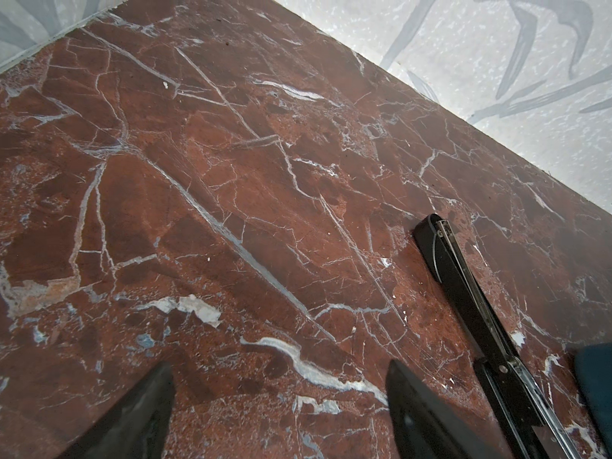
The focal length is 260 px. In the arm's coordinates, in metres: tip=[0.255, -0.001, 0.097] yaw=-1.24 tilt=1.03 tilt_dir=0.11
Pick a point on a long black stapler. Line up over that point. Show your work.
Long black stapler: at (531, 426)
Where the gripper would land: (227, 382)
Error right in the picture ≈ 0.254 m
Error up in the picture ≈ -0.031 m
Picture right, in the arm's axes = (cos(yaw), sin(yaw)) = (cos(-1.24), sin(-1.24)) = (0.325, -0.946)
Picture up, in the arm's axes = (-sin(yaw), cos(yaw)) = (0.946, 0.325)
Move = error right × picture right + error up × picture up = 0.254 × (0.325, -0.946) + (-0.031) × (0.946, 0.325) = (0.053, -0.250) m
Target = tip + move = (0.255, -0.001) + (0.053, -0.250) = (0.308, -0.251) m
Distance to move = √(0.053² + (-0.250)²) = 0.256 m
Already lined up (within 0.02 m)? 0.256 ≥ 0.02, so no
